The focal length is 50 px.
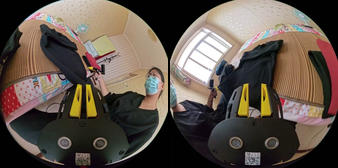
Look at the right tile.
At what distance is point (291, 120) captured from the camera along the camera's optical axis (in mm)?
137

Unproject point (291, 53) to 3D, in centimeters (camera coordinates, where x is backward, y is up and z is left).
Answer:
(-23.3, 21.9, -25.9)

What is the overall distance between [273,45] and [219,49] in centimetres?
240.9

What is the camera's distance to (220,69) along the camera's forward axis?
0.78m

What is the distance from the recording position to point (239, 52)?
1214 millimetres

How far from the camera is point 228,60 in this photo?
5.557ft

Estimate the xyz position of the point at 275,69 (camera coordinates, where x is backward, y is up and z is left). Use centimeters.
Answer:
(-27.7, 10.4, -13.6)

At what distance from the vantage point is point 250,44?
0.93 meters

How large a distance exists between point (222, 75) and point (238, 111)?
801 mm

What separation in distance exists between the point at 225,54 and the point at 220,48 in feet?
1.62

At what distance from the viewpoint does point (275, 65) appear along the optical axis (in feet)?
0.94

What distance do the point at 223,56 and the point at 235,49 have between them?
0.63 m

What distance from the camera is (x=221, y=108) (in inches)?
18.32

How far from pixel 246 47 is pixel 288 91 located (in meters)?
1.38

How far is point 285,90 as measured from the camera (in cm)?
19.9

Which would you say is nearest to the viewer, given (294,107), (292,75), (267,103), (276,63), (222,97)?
(267,103)

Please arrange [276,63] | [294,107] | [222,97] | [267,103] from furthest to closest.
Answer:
[222,97]
[276,63]
[294,107]
[267,103]

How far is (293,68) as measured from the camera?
0.663 feet

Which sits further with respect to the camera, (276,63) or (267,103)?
(276,63)

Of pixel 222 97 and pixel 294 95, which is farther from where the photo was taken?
pixel 222 97

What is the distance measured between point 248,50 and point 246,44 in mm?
766

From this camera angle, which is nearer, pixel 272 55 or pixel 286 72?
pixel 286 72

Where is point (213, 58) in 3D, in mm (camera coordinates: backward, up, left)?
(-1429, 1122, 1642)
